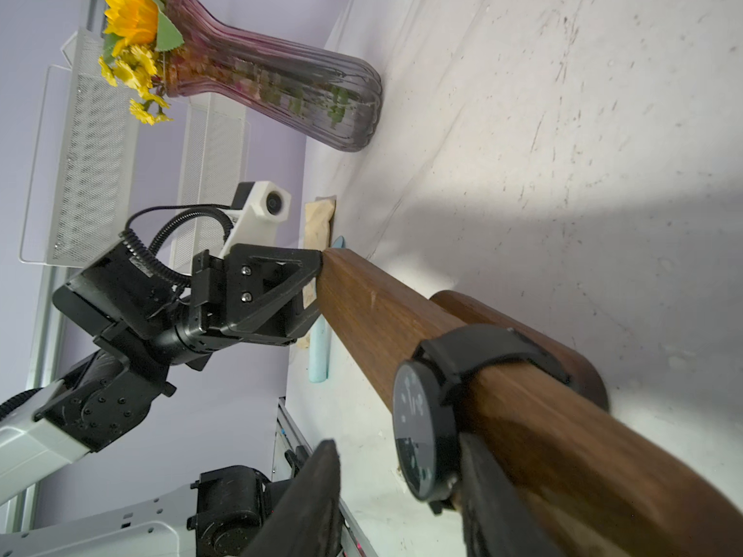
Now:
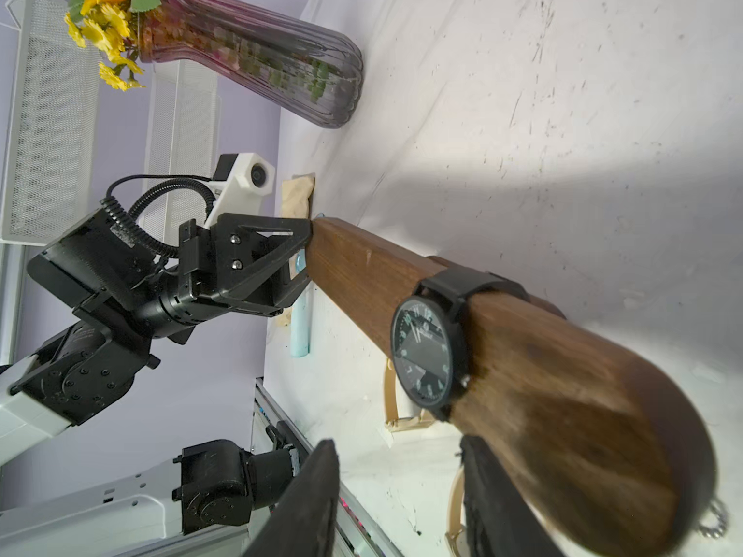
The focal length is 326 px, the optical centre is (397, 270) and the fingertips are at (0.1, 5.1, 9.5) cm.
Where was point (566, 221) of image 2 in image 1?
[596, 260]
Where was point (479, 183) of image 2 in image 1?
[499, 213]
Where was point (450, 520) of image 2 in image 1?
out of view
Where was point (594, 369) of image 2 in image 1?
[634, 499]
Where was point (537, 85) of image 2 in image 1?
[561, 107]
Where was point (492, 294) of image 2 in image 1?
[506, 366]
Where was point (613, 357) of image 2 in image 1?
[662, 480]
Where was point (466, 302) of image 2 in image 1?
[464, 381]
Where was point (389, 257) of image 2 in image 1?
[393, 303]
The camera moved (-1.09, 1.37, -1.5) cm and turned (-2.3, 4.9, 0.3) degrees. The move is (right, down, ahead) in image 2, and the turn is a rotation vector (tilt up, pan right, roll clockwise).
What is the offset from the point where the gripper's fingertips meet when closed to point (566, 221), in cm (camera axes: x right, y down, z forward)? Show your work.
Match in image 1: (596, 260)
Lens distortion: small, but non-square pixels can throw off triangulation
Depth ≈ 17.9 cm
Right of the camera ≈ 9.3 cm
Down from the camera ≈ -2.5 cm
Offset = (right, down, depth) − fingertips = (9.3, -2.5, 17.9) − (0.1, 5.1, 9.5) = (9.2, -7.6, 8.4) cm
Between the fingers? no
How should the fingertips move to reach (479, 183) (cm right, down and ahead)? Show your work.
Match in image 1: (499, 213)
Lens distortion: small, but non-square pixels can throw off triangulation
Depth ≈ 23.2 cm
Right of the camera ≈ 5.9 cm
Down from the camera ≈ -5.7 cm
Offset = (right, down, depth) − fingertips = (5.9, -5.7, 23.2) − (0.1, 5.1, 9.5) = (5.8, -10.8, 13.7) cm
Between the fingers? no
